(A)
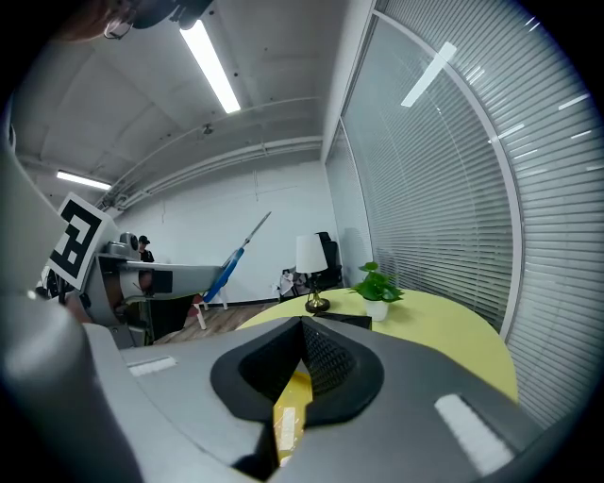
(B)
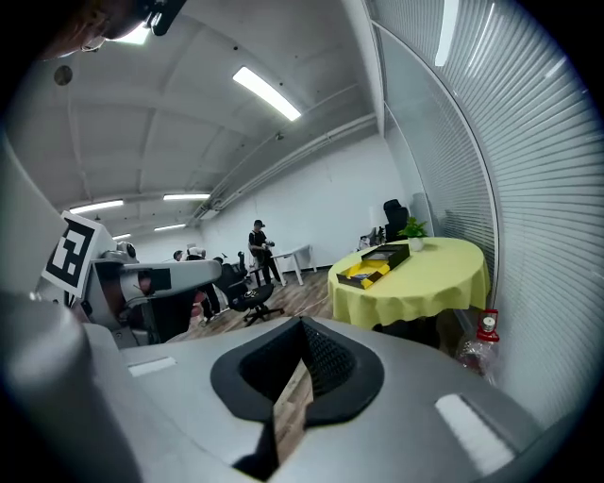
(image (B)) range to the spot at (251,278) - 4802 mm
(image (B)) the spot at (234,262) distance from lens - 5518 mm
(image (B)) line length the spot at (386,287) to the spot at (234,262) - 5900 mm
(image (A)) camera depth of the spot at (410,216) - 712 mm
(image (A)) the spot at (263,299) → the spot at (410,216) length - 2650 mm
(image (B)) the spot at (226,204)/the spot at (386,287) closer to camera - the spot at (386,287)
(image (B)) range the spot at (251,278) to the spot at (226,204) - 2713 mm
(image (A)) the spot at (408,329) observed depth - 378 mm
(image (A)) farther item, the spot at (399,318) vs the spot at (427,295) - the spot at (427,295)
